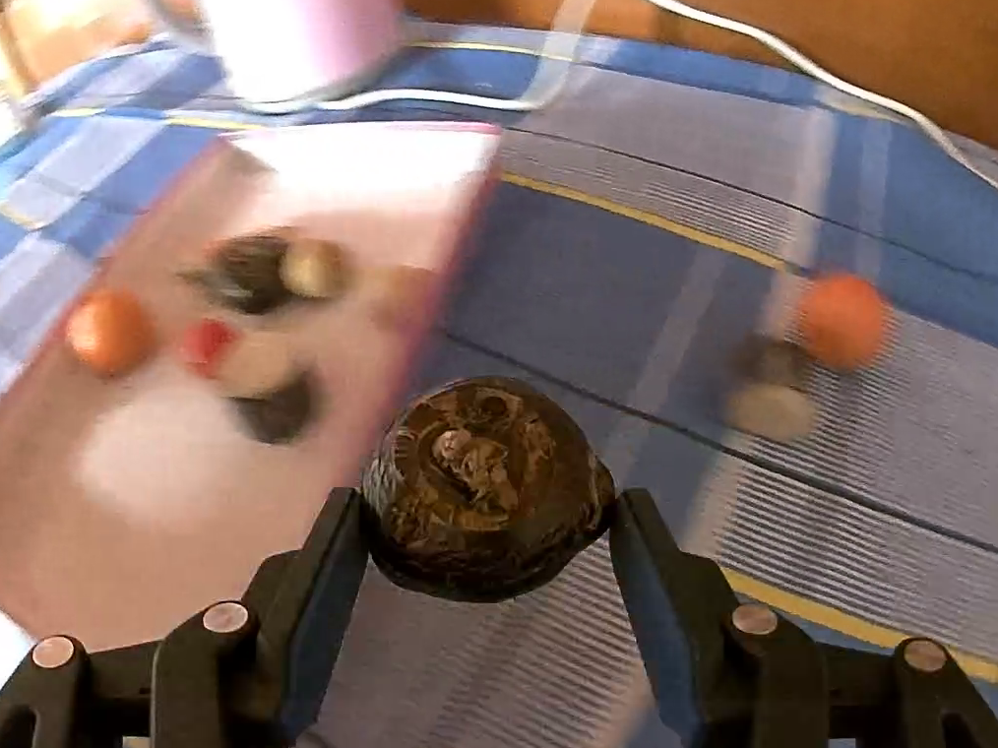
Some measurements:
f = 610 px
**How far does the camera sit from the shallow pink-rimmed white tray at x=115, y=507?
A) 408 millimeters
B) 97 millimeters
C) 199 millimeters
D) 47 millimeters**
C) 199 millimeters

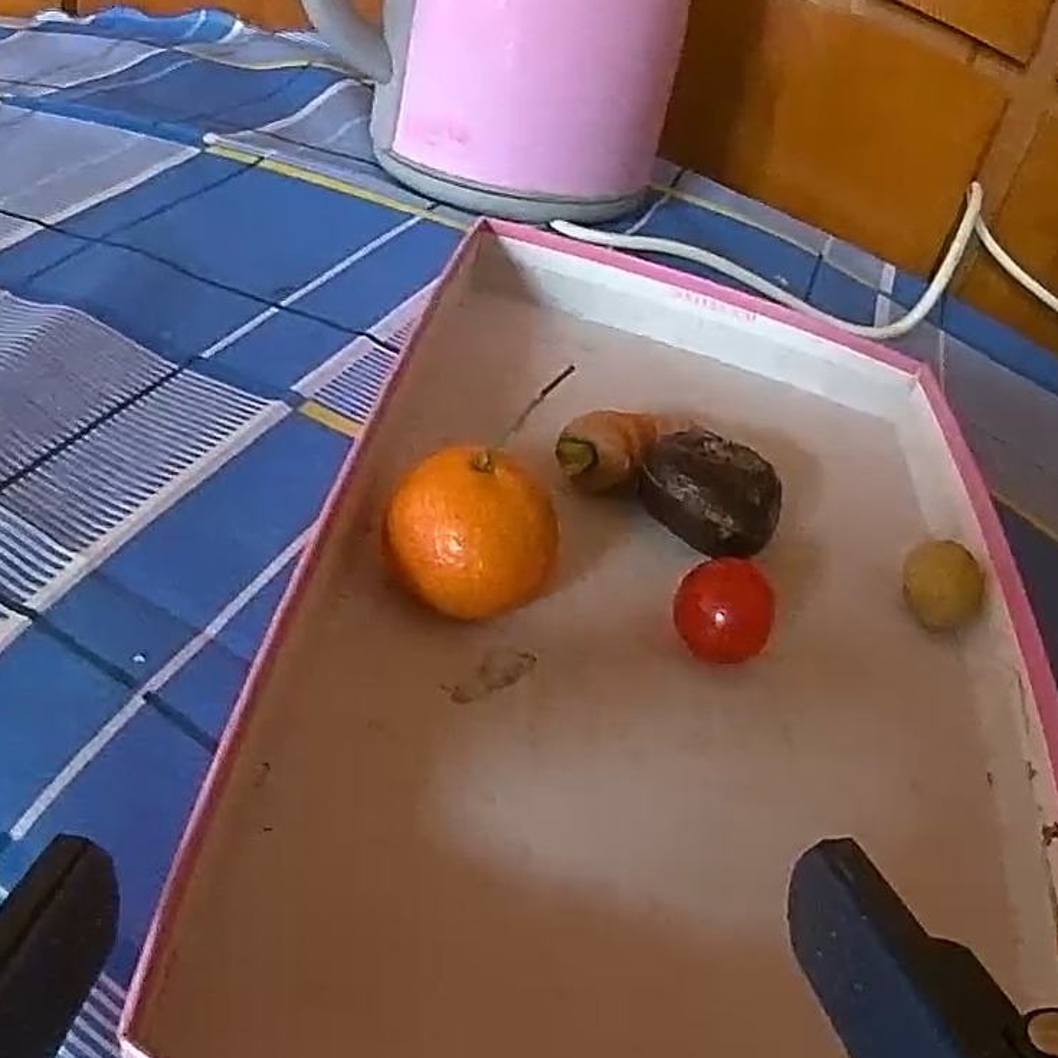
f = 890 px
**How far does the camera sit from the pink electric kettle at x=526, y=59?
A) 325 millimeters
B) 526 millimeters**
A) 325 millimeters

